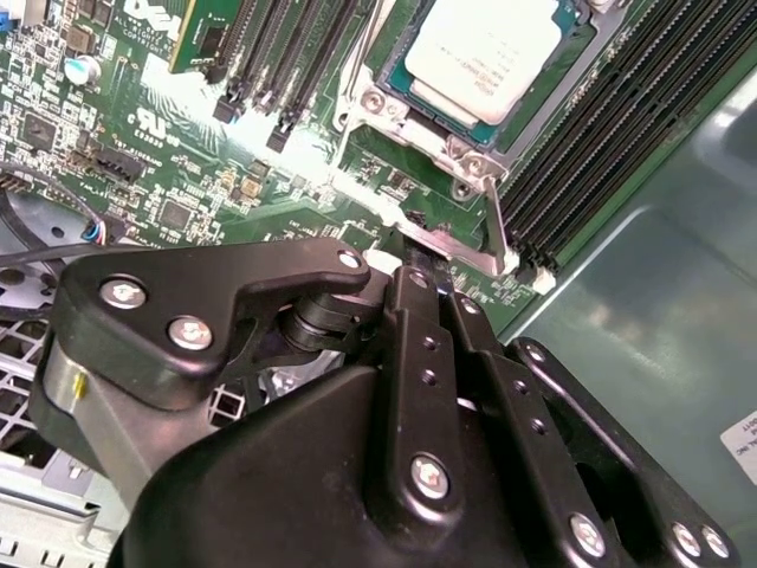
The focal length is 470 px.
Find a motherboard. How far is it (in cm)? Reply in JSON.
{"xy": [485, 130], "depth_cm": 17.7}
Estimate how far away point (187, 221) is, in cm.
20.6
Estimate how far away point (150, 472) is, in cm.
6.1
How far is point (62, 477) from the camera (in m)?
0.182
